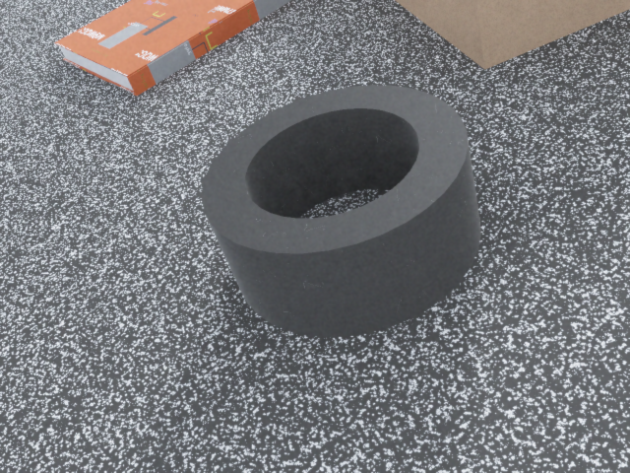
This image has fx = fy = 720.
- What does the roll of tape measure across?
- 10.7 centimeters
